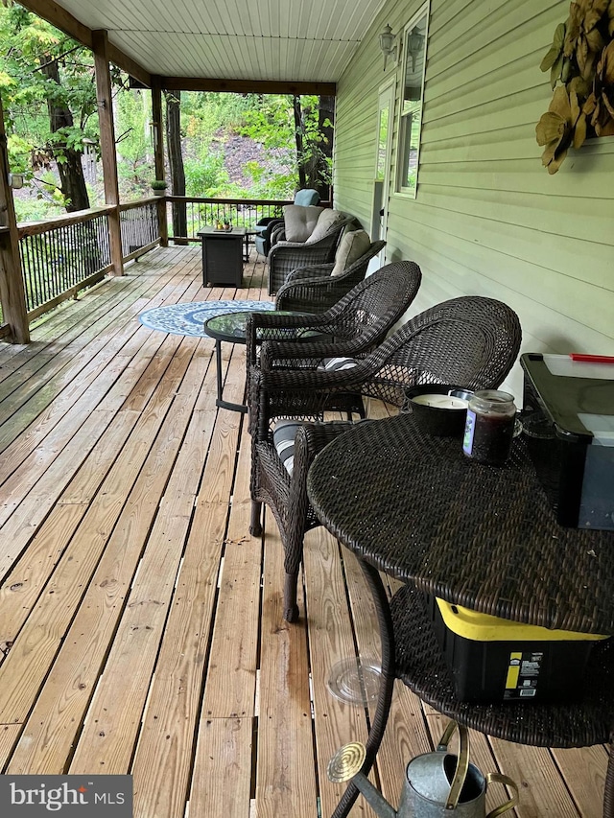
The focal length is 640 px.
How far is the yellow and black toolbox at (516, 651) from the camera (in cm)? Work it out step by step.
Edge pixels: (425, 598), (605, 638)
Actual size ≈ 30.4 cm
Apparent size = √((605 - 425)² + (638 - 598)²) = 184 px
Depth = focal length × actual size / apparent size = 640 × 30.4 / 184 = 105.7 cm
